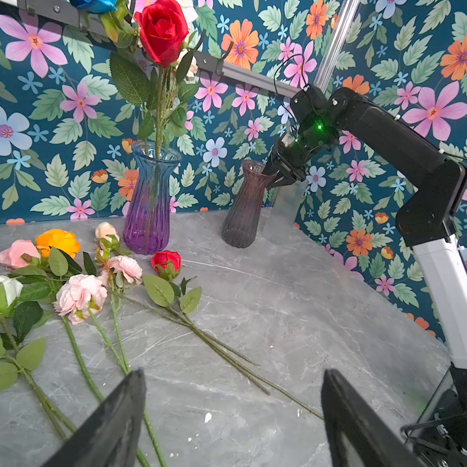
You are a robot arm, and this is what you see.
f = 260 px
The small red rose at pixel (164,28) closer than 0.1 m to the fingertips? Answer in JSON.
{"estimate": false}
